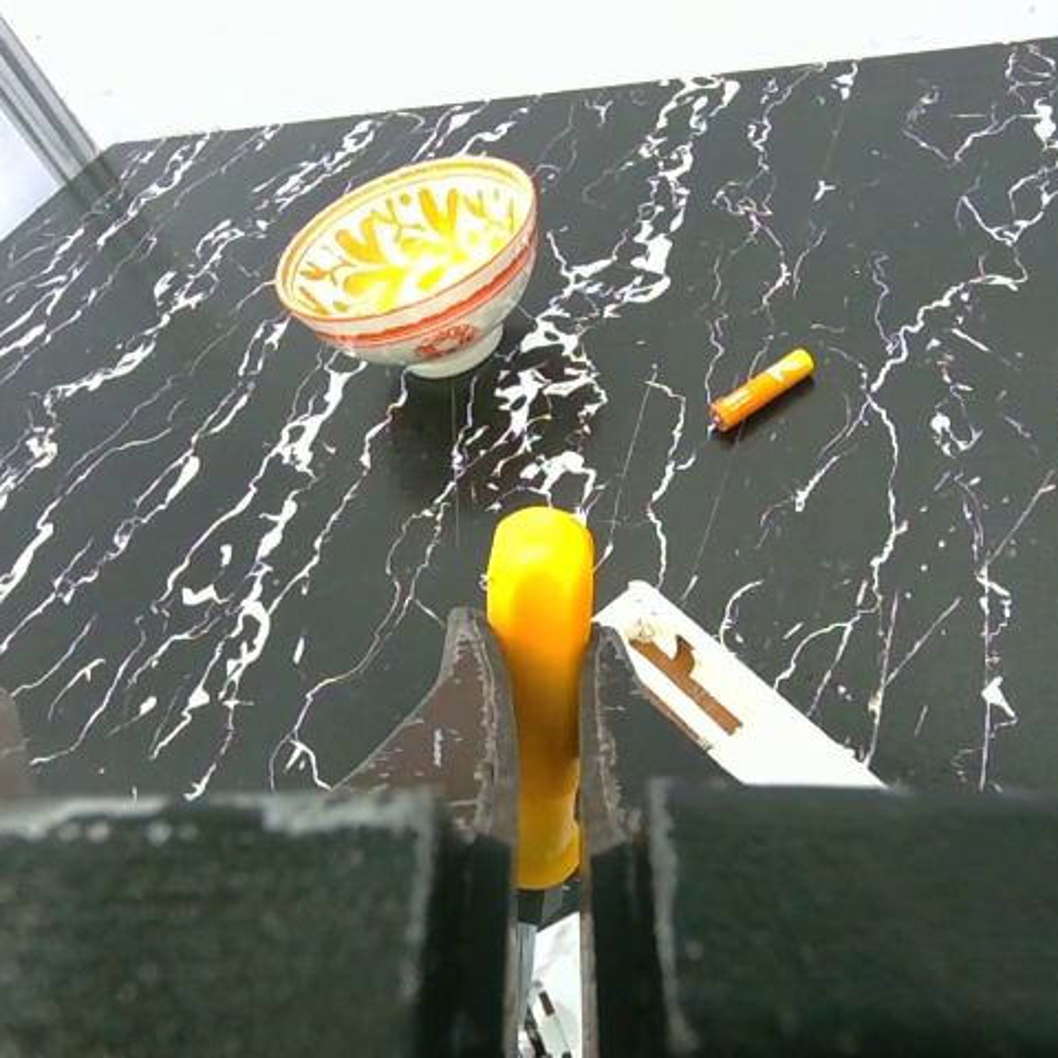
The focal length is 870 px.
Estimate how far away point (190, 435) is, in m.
0.411
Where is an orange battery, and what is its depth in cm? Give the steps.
Location: (765, 386)
Endpoints: (715, 420), (811, 357)
Size in pixels = sqrt((811 - 715)**2 + (420 - 357)**2) = 115 px
Physical size ~ 4.4 cm
Depth = focal length * physical size / size in pixels = 870 * 4.4 / 115 = 33.3 cm
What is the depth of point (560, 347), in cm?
37.9
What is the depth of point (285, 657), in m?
0.306
